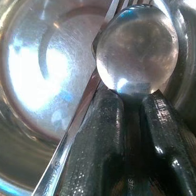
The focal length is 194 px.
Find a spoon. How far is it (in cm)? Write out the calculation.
Pixel: (135, 51)
Edge pixels: (129, 95), (146, 5)
Span in the image = sqrt((146 - 129)**2 + (95 - 5)**2) = 92 px
Physical span ~ 4.1 cm
Depth = focal length * physical span / span in the image = 194 * 4.1 / 92 = 8.6 cm
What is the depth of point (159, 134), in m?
0.061
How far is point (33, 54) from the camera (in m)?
0.135
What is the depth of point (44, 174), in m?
0.070
